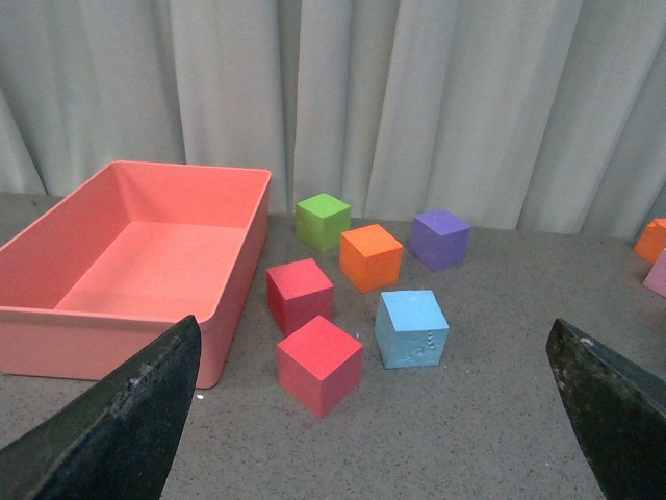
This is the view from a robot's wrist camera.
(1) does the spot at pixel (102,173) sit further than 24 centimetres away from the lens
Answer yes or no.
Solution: Yes.
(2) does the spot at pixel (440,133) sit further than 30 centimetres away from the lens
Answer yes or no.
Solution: Yes.
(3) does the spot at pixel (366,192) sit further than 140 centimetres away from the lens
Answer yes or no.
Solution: No.
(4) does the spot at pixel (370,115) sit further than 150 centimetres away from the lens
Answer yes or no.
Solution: No.
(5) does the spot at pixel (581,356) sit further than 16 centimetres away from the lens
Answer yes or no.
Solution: No.
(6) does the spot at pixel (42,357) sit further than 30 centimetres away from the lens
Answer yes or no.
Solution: Yes.
